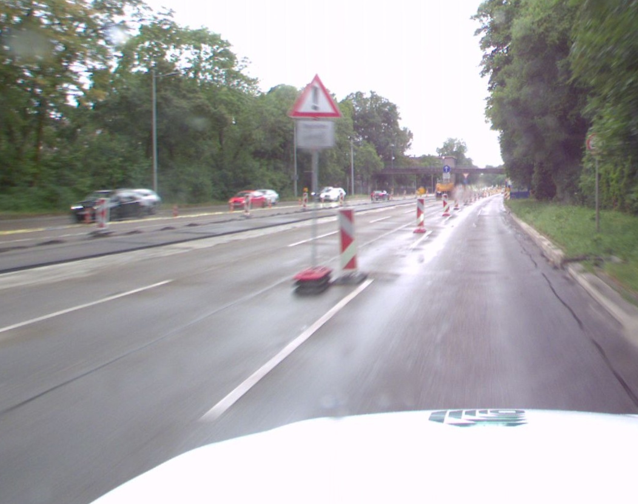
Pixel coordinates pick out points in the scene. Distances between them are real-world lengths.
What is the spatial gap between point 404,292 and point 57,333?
422cm

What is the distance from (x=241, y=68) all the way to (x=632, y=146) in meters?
57.3

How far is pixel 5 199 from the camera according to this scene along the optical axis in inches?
1459

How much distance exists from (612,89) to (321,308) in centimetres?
470

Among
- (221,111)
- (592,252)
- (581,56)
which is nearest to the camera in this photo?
(581,56)

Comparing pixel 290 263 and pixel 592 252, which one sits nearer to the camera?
pixel 592 252

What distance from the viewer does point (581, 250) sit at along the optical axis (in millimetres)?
11460

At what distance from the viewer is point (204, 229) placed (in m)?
24.6

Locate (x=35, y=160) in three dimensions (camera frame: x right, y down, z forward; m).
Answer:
(-15.90, -5.62, 39.91)

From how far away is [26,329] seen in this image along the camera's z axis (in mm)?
7695

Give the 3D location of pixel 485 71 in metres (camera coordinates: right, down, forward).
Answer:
(12.78, -13.59, 42.42)

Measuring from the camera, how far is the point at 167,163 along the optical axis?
50.3 m

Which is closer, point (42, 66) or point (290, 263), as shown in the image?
point (290, 263)

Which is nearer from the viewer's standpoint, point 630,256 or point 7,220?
point 630,256

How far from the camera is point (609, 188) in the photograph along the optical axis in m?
20.3

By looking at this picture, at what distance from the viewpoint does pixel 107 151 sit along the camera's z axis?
46127 millimetres

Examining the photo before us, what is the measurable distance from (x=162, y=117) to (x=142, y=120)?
6.54 feet

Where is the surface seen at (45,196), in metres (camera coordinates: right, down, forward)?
(-14.76, -3.37, 38.62)

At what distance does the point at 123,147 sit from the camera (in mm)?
46869

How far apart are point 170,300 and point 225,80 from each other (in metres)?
48.9

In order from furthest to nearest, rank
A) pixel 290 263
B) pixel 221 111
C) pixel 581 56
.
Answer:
pixel 221 111, pixel 290 263, pixel 581 56

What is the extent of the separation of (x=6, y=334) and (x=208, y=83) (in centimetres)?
5082

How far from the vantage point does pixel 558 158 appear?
100ft
